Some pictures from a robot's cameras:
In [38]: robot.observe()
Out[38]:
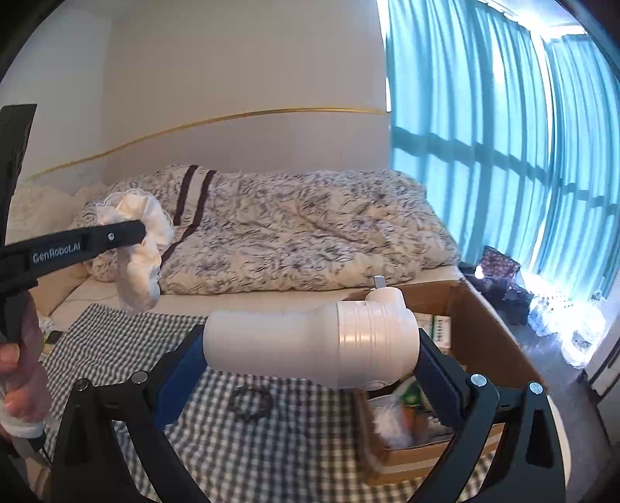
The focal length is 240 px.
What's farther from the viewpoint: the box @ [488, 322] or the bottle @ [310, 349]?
The box
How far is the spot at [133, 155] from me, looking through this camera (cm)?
120.7cm
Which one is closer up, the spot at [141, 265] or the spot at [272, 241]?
The spot at [141, 265]
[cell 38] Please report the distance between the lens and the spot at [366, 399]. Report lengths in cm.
21.2cm
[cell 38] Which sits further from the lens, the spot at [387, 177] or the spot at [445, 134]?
The spot at [445, 134]
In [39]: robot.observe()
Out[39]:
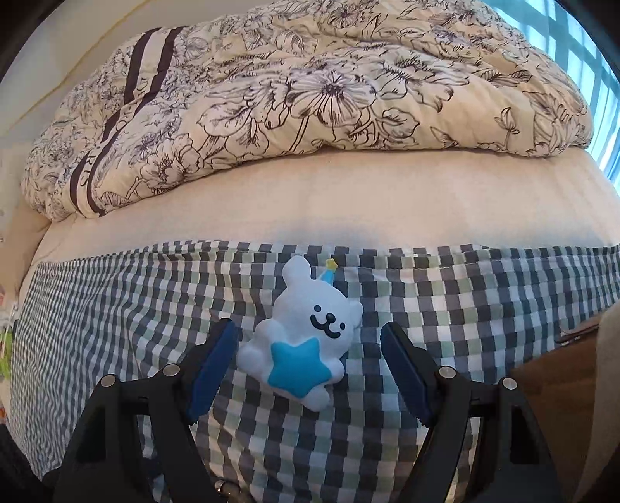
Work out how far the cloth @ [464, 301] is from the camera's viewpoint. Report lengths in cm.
12.6cm
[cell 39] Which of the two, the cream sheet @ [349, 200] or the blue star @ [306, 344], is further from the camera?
The cream sheet
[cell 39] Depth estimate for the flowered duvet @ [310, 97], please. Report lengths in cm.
19.4cm
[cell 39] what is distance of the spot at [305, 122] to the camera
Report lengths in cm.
20.4cm
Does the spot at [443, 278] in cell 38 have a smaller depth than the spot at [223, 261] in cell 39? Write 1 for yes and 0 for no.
0
